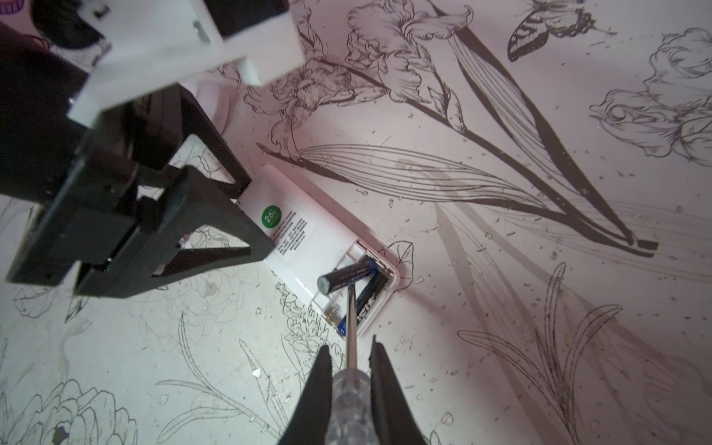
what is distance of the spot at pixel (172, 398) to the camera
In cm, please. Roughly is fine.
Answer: Its depth is about 18cm.
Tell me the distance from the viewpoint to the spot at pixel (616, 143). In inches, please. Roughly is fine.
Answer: Its depth is about 6in.
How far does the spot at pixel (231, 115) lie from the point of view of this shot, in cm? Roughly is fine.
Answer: Approximately 24cm.
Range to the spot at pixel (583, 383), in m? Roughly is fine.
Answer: About 0.13m from the camera.
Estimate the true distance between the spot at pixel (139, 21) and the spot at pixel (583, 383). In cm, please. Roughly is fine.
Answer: I'd say 25cm.
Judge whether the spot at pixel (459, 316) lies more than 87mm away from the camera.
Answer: yes
